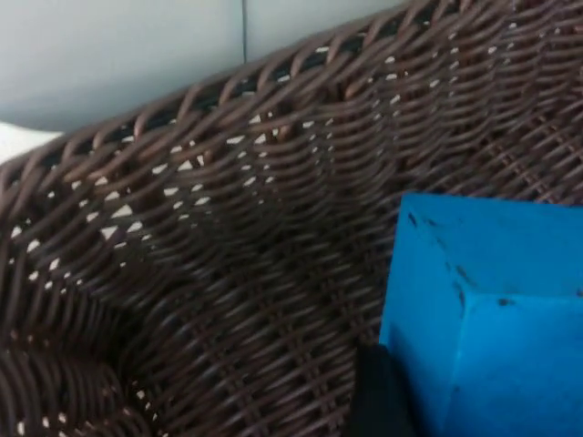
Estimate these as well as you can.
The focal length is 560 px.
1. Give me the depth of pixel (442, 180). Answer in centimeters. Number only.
21.2
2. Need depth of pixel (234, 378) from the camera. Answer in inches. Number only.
7.1
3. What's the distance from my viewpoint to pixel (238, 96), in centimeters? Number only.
15.4
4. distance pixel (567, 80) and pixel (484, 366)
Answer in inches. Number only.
7.0
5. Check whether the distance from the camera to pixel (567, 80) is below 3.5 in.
no
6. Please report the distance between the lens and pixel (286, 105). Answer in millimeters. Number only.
158
